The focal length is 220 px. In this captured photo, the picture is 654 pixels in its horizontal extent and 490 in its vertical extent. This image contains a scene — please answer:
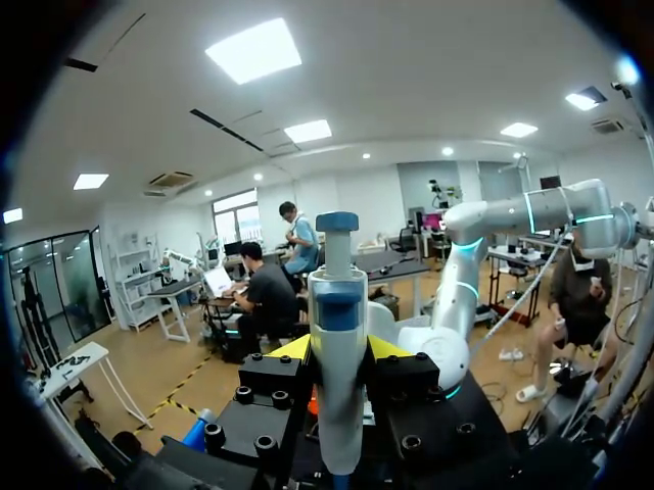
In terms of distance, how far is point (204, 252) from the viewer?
2.697m

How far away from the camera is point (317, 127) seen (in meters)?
2.588

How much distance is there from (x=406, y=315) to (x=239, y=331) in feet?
6.411

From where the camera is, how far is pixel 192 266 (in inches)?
88.87

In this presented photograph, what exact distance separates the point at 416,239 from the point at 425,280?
132.3cm

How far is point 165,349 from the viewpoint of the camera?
207.4cm

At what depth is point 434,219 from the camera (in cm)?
496.2

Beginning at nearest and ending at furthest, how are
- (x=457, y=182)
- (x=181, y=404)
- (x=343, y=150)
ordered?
1. (x=181, y=404)
2. (x=343, y=150)
3. (x=457, y=182)

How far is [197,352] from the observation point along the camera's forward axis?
207.9 centimetres

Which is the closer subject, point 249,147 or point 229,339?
point 229,339

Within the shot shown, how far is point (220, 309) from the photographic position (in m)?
2.644

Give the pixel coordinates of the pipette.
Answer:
(337,338)

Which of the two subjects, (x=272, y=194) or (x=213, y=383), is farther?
(x=272, y=194)

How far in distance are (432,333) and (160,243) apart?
5.391 metres

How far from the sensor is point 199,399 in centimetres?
129.6

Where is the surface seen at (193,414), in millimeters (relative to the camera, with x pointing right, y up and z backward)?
(-1166, -1293, -1095)

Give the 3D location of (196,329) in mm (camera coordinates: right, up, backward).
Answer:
(-2214, -1159, -2745)

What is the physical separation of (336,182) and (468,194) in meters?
3.560
